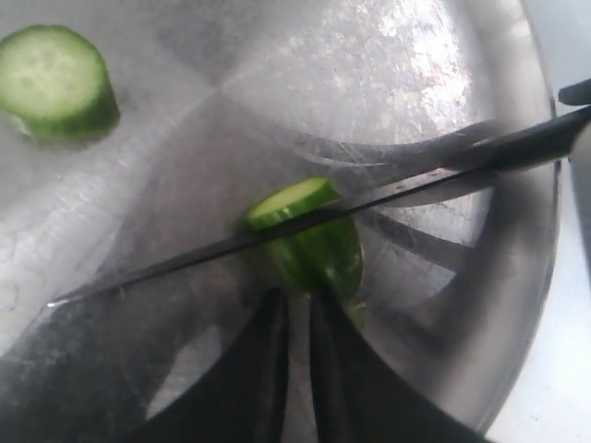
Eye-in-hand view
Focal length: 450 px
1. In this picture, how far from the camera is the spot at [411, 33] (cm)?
17 centimeters.
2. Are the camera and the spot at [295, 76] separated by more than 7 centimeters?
Yes.
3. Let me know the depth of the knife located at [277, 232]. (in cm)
12 centimeters.
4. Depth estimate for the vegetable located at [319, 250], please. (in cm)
12 centimeters.
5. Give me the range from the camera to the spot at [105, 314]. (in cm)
11 centimeters.
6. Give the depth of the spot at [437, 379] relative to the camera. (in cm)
14 centimeters.
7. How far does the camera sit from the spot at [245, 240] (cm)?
12 centimeters.
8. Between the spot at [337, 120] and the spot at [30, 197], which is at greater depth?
The spot at [337, 120].
